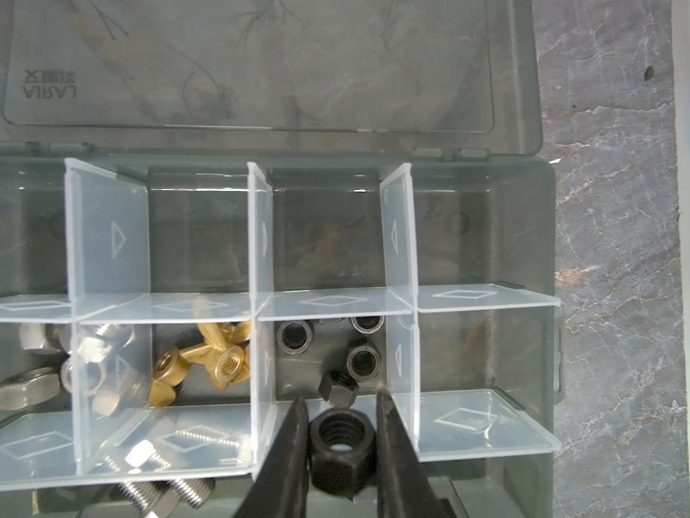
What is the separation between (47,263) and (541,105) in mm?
325

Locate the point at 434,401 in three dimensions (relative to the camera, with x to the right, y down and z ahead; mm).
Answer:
(55, 82, 186)

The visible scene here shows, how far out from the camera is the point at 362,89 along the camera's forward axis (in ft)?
0.601

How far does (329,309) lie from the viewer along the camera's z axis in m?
0.139

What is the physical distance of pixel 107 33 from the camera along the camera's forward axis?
165 millimetres

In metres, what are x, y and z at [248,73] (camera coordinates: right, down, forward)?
(-0.059, -0.107, 0.175)

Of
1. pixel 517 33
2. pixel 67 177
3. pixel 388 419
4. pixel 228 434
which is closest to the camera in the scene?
pixel 388 419

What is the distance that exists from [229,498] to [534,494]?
0.179 m

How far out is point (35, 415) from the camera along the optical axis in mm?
167

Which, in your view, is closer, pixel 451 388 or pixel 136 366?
pixel 136 366

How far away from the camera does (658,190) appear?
0.212 metres

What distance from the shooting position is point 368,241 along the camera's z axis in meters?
0.186

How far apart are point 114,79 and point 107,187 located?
77mm

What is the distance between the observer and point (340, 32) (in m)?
0.180

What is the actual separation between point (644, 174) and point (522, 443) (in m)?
0.196

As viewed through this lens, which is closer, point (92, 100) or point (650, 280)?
point (92, 100)

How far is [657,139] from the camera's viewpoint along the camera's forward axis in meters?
0.210
